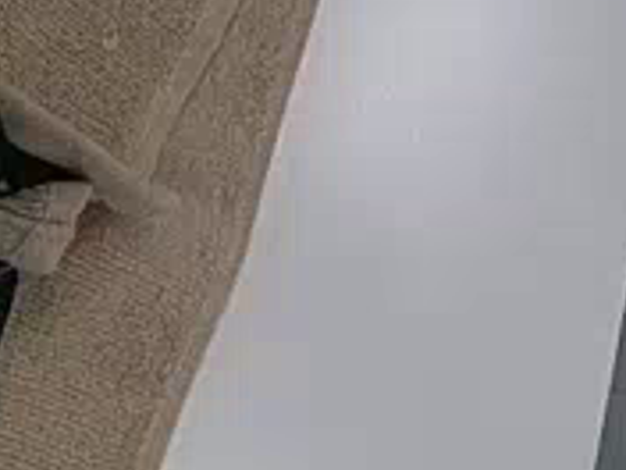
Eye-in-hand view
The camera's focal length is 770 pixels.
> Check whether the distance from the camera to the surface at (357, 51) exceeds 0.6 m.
No.
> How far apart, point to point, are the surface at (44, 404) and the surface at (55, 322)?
0.022 m.
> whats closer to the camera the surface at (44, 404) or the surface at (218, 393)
The surface at (44, 404).
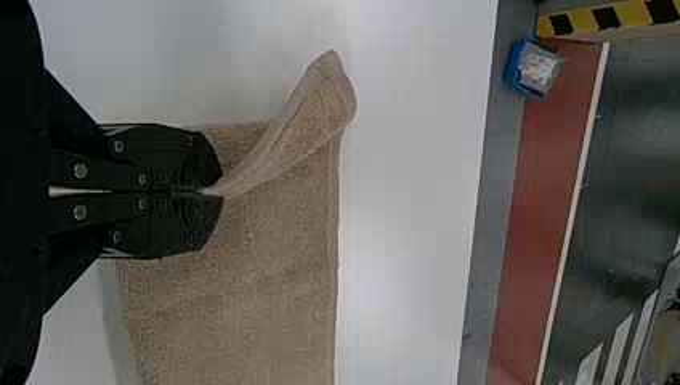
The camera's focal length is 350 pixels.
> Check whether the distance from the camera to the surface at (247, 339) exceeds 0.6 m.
No.
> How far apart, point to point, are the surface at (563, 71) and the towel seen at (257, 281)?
2.379 m.
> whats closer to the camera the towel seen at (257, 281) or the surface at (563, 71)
The towel seen at (257, 281).
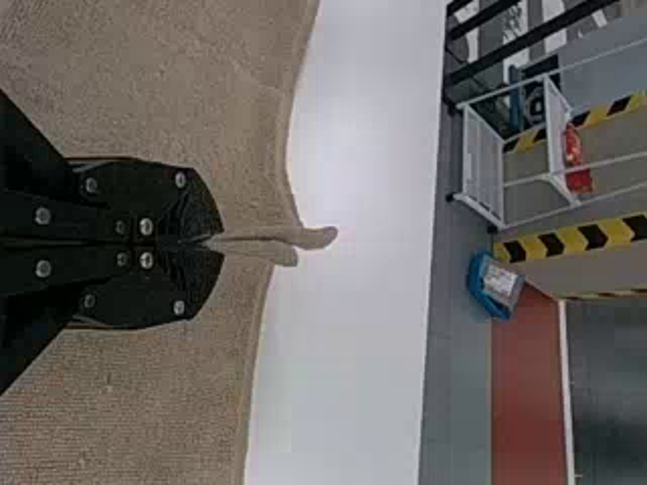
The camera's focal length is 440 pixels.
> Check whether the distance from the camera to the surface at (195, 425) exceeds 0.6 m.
No.
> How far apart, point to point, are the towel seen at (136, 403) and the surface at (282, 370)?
0.101 m.
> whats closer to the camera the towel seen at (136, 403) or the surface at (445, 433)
The towel seen at (136, 403).
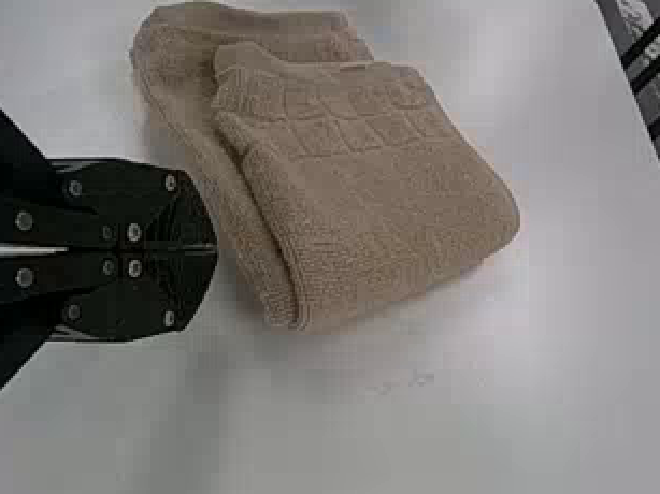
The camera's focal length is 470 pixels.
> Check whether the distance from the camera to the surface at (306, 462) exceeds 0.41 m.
No.
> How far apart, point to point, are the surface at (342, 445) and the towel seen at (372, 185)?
0.143 m.
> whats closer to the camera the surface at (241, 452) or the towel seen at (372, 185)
The surface at (241, 452).
